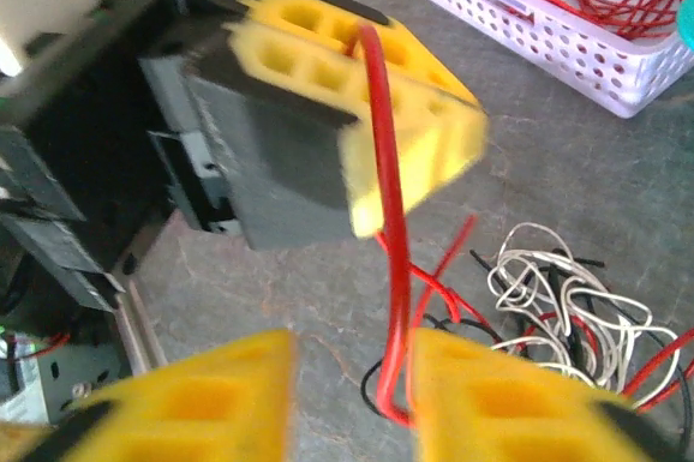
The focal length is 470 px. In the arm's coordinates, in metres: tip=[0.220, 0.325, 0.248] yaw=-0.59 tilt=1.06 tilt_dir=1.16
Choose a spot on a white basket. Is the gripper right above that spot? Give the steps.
White basket: pixel (621, 73)
Spot straight below the gripper: (475, 436)
Gap right in the image ≈ 0.131 m
Gap up in the image ≈ 0.204 m
Image right, in the arm's axes = (cos(yaw), sin(yaw)) = (cos(-0.59), sin(-0.59)) = (0.831, -0.556)
Image up, in the arm's axes = (-sin(yaw), cos(yaw)) = (0.556, 0.831)
Move = gap right × image right + gap up × image up = 0.131 × (0.831, -0.556) + 0.204 × (0.556, 0.831) = (0.222, 0.097) m
New position = tip + move = (0.220, 0.325) + (0.222, 0.097) = (0.442, 0.422) m
Distance to move = √(0.222² + 0.097²) = 0.242 m
Lined up (within 0.02 m)? 0.242 ≥ 0.02, so no
